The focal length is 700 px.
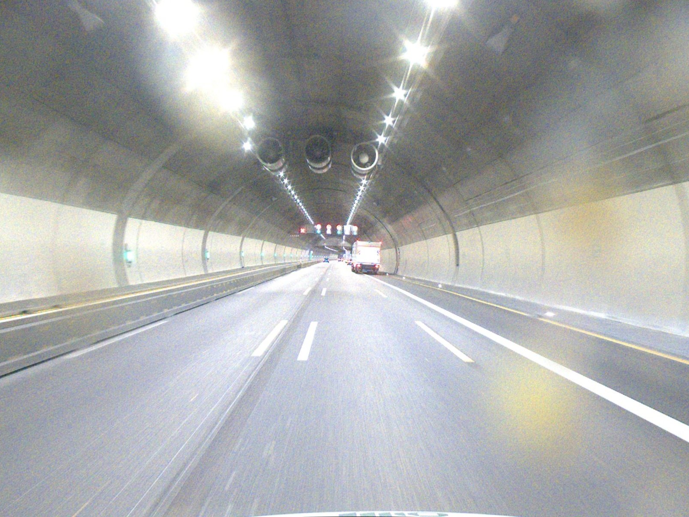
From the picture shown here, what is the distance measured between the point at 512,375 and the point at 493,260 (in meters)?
23.3

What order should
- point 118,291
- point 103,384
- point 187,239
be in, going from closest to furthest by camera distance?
1. point 103,384
2. point 118,291
3. point 187,239

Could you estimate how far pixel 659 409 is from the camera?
7.13 m

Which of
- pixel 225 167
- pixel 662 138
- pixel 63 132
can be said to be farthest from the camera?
pixel 225 167

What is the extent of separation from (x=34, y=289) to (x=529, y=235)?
56.1ft

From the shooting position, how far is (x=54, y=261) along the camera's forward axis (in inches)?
937

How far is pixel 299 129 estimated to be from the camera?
37662 mm

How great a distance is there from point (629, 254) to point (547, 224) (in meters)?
6.37

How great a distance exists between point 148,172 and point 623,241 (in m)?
20.6

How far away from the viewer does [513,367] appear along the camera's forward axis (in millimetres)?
9846

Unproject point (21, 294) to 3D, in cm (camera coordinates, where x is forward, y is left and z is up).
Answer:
(2080, 958, -102)

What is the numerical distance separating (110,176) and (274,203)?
44.6 metres

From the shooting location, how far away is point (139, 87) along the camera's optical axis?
2225 centimetres

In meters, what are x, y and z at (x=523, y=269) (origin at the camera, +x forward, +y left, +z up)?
(26.77, -6.92, -0.40)

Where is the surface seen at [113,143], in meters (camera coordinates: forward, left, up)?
(24.79, 8.18, 3.88)

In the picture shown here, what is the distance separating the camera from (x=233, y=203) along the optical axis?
5329cm

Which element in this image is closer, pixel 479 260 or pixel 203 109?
pixel 203 109

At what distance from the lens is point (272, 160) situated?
37.7 m

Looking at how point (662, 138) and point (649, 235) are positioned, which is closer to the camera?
point (662, 138)

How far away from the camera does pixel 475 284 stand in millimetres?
35156

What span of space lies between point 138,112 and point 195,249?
2403cm

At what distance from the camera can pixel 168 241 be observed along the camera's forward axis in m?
39.9

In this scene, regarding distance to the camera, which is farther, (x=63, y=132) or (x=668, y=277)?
(x=63, y=132)
